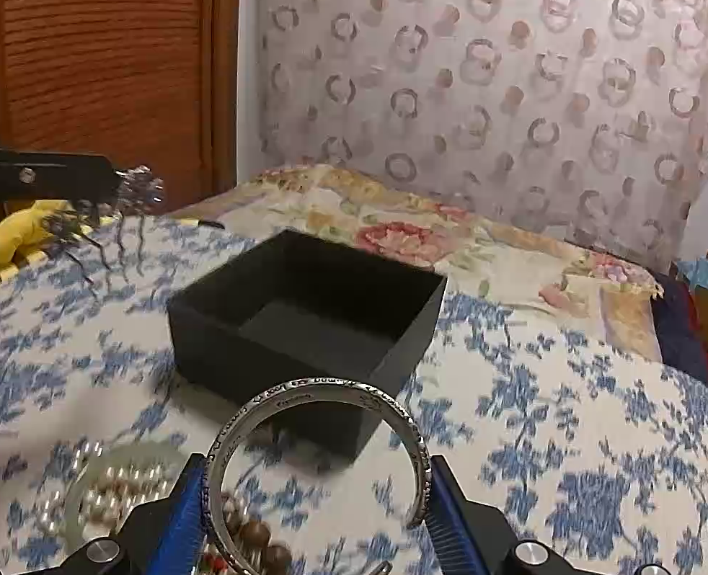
<question>camera distance: the spot at pixel (515, 266) less than the spot at pixel (93, 455)? Answer yes or no.</question>
<answer>no</answer>
<question>What's the distance from my viewpoint to the spot at pixel (203, 162)? (Unit: mm)</question>
<answer>1346 mm</answer>
<question>How far is the spot at pixel (184, 438) from where the picture was taken? (Unit: mm)</question>
<answer>225 mm</answer>
<question>Which of these is closer to the viewer: the spot at pixel (527, 426) or the spot at pixel (687, 236)?</question>
<answer>the spot at pixel (527, 426)</answer>
<question>From the camera, how far is the spot at pixel (280, 364)? (Unit: mm)</question>
<answer>212 mm</answer>
<question>Please compute the straight-line distance between the spot at pixel (515, 266) and the spot at pixel (687, 236). (Unit: mm)</question>
<answer>1307 mm</answer>
